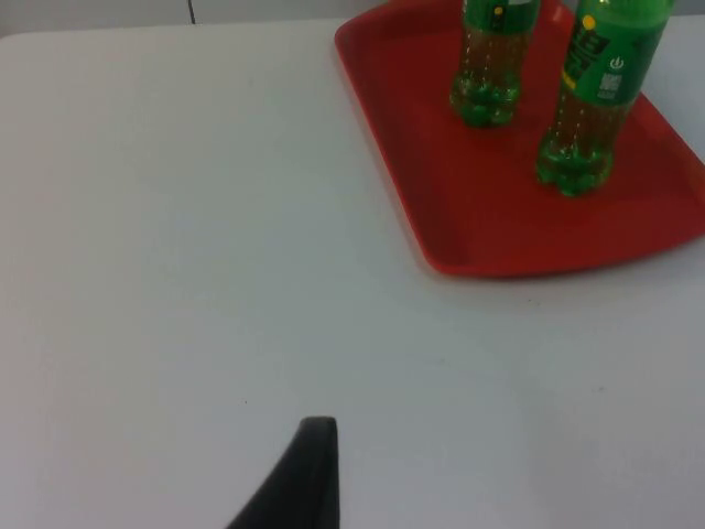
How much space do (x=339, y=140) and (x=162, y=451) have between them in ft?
1.033

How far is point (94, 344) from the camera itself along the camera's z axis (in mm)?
465

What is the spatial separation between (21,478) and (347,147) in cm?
36.0

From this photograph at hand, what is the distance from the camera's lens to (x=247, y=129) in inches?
24.17

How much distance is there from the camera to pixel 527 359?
1.511ft

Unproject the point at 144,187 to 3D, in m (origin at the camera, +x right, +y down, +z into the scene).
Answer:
(-0.176, -0.074, 0.564)

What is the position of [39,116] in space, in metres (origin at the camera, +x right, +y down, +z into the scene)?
(-0.290, -0.147, 0.623)

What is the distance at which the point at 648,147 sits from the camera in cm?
60.0

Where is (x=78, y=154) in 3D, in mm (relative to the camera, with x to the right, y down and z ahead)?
(-240, -105, 589)

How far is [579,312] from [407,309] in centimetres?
12.4

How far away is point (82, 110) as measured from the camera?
0.628 metres

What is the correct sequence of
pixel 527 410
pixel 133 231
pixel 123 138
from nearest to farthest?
pixel 527 410, pixel 133 231, pixel 123 138

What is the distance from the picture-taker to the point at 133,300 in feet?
1.606

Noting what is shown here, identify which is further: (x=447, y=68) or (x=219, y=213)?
(x=447, y=68)

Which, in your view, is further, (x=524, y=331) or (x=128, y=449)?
(x=524, y=331)

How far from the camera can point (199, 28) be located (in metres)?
0.720

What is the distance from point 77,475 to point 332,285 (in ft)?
0.680

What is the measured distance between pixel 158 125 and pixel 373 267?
0.256 metres

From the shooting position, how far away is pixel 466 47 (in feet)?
1.860

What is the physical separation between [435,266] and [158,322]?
203 mm

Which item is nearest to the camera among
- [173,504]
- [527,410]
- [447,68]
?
[173,504]

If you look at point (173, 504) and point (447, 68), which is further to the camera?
point (447, 68)

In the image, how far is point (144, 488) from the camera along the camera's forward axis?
401 millimetres
